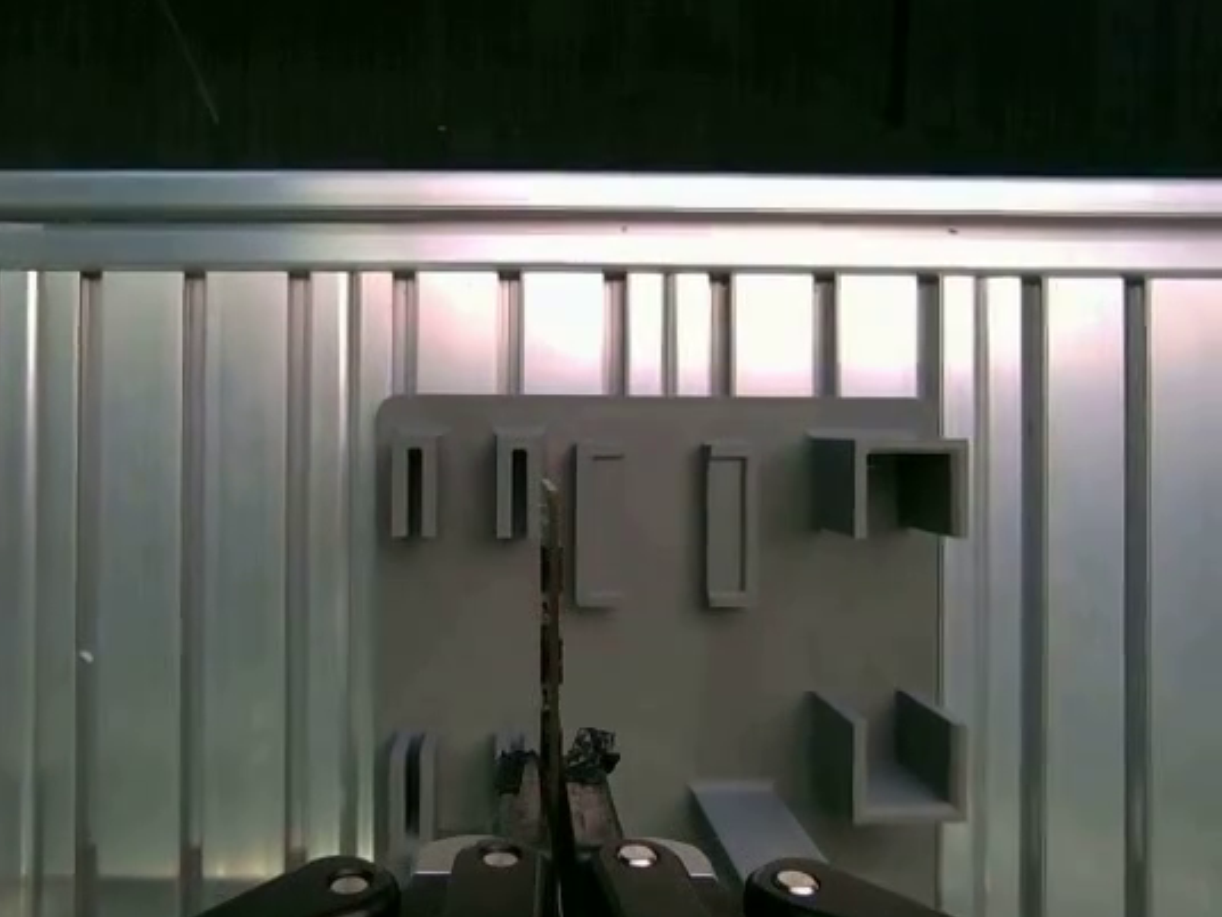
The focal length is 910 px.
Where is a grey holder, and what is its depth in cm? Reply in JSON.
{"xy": [899, 484], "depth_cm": 33.1}
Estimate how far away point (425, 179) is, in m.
0.34
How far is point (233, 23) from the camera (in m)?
1.14
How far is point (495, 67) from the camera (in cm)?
113.8
